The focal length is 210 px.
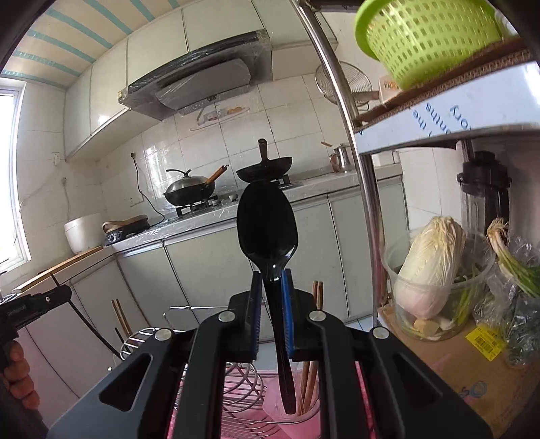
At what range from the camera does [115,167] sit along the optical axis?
4.596 feet

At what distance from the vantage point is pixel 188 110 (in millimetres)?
1288

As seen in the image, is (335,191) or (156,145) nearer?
(335,191)

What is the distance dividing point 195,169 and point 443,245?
146.3cm

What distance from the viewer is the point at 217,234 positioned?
2.930 feet

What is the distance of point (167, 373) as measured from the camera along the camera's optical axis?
4.9 cm

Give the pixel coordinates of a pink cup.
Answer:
(304, 410)

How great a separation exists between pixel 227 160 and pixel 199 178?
12.86 inches

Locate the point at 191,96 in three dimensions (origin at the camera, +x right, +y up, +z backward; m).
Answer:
(-0.535, 0.847, -1.146)

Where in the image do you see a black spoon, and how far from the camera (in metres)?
(267, 226), 0.123 metres

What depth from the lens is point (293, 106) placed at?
1.28m

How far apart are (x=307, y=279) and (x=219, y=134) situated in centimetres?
110.1

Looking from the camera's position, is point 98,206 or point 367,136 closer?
point 367,136

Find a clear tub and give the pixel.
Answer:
[413,321]

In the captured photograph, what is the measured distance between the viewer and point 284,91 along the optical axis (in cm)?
126.2

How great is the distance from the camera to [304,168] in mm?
1366

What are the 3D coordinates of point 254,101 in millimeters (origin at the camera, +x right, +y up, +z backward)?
(-114, 843, -1285)

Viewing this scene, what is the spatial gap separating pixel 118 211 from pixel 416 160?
2085mm

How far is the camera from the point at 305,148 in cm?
134.0

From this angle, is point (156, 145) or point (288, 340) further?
point (156, 145)
